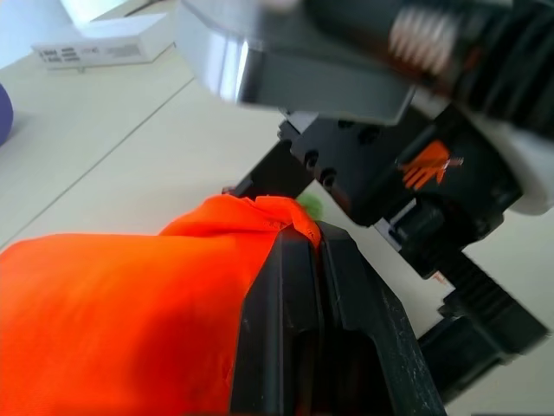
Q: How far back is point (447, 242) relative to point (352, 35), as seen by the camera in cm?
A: 3.6 centimetres
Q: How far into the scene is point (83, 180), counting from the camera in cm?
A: 26.3 centimetres
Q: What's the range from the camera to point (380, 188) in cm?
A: 8.5 centimetres
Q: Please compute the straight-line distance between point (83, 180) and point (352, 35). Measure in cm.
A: 26.4 centimetres
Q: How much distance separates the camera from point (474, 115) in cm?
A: 7.1 centimetres
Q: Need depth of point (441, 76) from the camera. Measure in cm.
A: 6.0 centimetres
